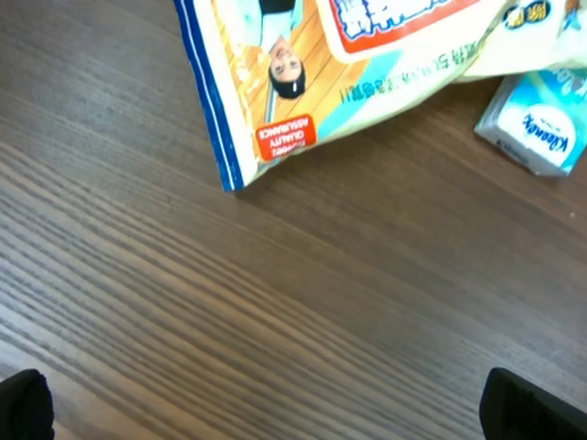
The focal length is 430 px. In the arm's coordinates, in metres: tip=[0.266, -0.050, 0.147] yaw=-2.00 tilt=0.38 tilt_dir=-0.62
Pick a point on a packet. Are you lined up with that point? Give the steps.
Packet: pixel (311, 67)
Going straight down, the gripper lands at: (243, 275)
Error right in the picture ≈ 0.030 m
Error up in the picture ≈ 0.106 m
Picture right, in the arm's axes = (cos(yaw), sin(yaw)) = (cos(-2.00), sin(-2.00)) = (-0.416, -0.909)
Picture up, in the arm's axes = (-sin(yaw), cos(yaw)) = (0.909, -0.416)
Move = error right × picture right + error up × picture up = 0.030 × (-0.416, -0.909) + 0.106 × (0.909, -0.416) = (0.084, -0.071) m
Target = tip + move = (0.266, -0.050) + (0.084, -0.071) = (0.350, -0.121) m
Distance to move = √(0.084² + (-0.071)²) = 0.110 m
Lined up (within 0.02 m)? 0.110 ≥ 0.02, so no
